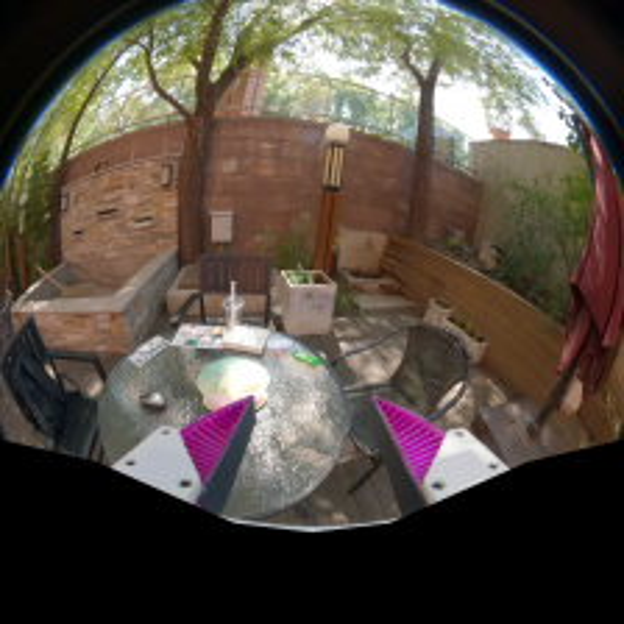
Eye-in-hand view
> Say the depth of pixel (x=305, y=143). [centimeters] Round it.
305 cm.
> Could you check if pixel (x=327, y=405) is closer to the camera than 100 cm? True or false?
True.
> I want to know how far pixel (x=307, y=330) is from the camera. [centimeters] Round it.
231 cm.
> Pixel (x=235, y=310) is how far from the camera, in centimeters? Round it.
91 cm.
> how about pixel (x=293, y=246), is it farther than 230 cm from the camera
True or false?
True.
